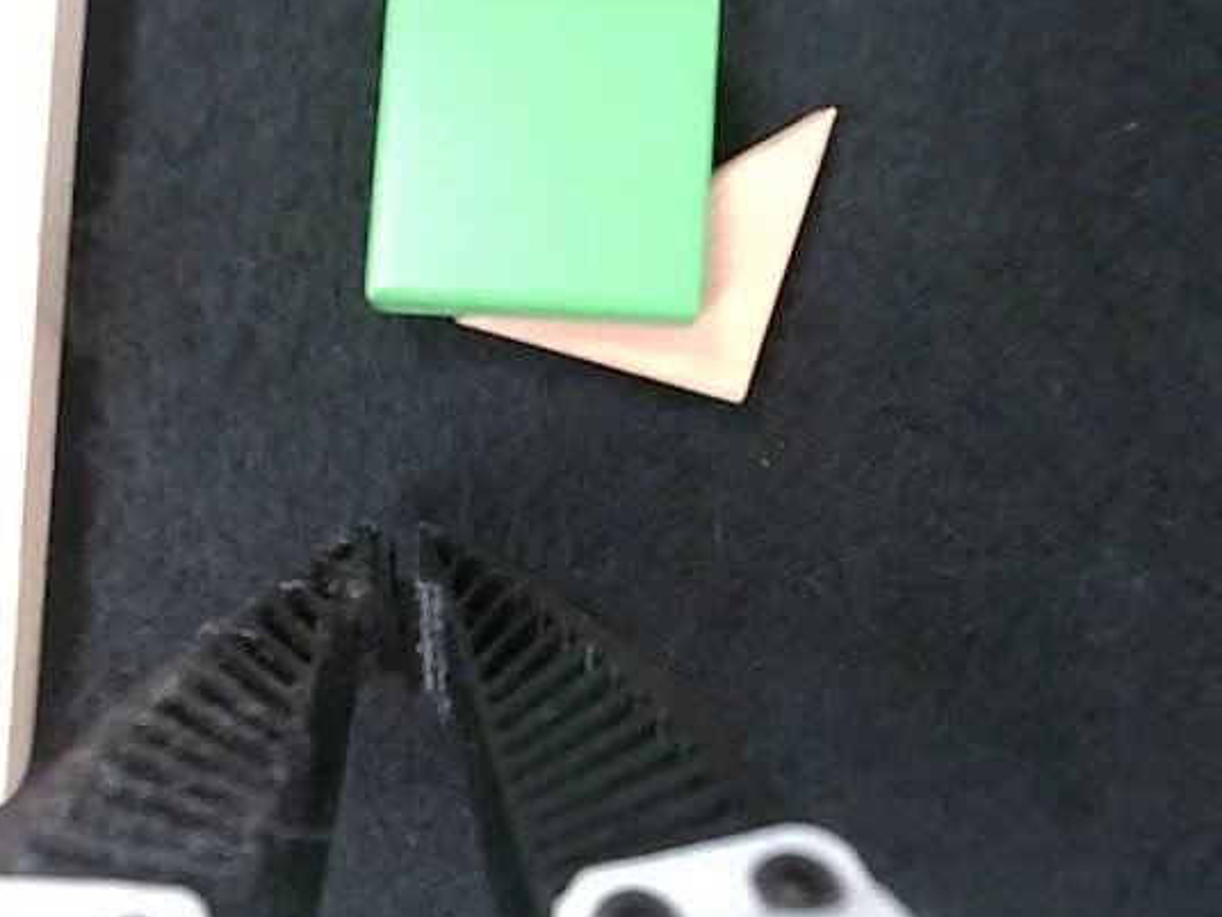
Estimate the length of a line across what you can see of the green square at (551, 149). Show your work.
Actual span ≈ 3.5 cm
Edge pixels: (376, 142), (709, 157)
Span in the image = √((709 - 376)² + (157 - 142)²) = 333 px
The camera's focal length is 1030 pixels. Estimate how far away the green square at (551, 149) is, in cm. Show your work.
Depth = focal length · actual span / span in the image = 1030 · 3.5 / 333 = 10.8 cm
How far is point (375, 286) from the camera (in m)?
0.108
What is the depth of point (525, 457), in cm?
12.8
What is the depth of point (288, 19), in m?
0.117
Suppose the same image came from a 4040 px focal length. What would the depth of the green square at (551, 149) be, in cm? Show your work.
Depth = focal length · actual span / span in the image = 4040 · 3.5 / 333 = 42.5 cm
